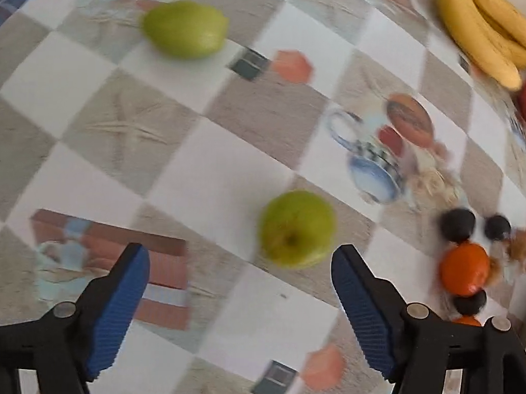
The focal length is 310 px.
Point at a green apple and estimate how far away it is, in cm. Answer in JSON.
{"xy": [298, 228], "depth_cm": 15.3}
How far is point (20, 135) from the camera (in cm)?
16.2
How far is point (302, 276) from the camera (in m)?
0.172
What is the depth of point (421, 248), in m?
0.192
